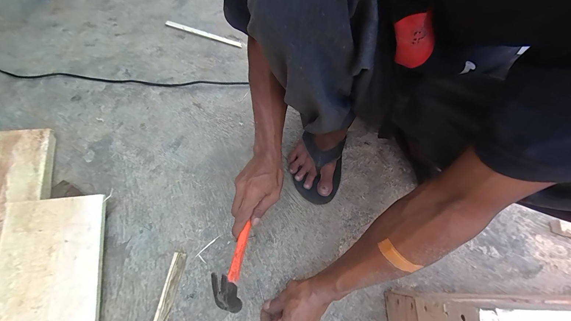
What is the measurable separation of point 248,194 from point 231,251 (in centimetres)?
16.8

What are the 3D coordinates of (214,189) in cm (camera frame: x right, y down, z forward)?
(-16.2, 6.5, 55.9)

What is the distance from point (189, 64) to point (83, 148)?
348 millimetres

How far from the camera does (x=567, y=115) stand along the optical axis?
169 mm

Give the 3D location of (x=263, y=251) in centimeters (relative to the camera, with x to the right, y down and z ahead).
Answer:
(-4.5, 18.8, 50.4)

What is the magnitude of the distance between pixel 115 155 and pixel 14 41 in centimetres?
50.7

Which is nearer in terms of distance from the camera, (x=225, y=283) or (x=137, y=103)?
(x=225, y=283)

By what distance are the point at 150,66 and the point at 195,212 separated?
1.532 ft

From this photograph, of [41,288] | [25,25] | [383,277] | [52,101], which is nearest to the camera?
[383,277]

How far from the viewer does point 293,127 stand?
634mm

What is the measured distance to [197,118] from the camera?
2.098 ft

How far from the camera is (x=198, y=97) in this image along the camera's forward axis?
66.9cm

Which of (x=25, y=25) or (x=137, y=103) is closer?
(x=137, y=103)

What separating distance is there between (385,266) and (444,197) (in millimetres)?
115

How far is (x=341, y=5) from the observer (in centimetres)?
20.5

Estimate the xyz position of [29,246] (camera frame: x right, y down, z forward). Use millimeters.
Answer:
(-449, 150, 430)

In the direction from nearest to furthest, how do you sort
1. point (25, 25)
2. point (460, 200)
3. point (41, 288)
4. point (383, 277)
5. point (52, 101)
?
point (460, 200), point (383, 277), point (41, 288), point (52, 101), point (25, 25)

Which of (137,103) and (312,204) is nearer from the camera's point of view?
(312,204)

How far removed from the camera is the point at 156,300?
0.465 meters

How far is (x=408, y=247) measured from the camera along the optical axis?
0.961ft

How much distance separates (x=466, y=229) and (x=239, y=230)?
0.310m

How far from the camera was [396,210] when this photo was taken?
0.321 m

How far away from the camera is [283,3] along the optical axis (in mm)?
201
